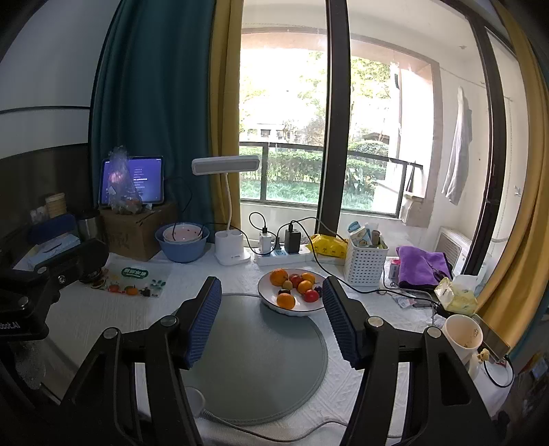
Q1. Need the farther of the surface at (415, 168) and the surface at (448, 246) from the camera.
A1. the surface at (415, 168)

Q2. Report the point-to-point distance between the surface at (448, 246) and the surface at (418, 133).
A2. approximately 4.0 ft

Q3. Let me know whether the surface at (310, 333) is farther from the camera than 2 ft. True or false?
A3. false

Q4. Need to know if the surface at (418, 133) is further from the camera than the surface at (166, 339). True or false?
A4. true

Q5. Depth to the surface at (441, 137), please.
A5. approximately 5.0 ft

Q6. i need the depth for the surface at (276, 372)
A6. approximately 0.9 ft

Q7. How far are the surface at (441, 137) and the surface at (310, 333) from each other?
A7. approximately 7.6 ft

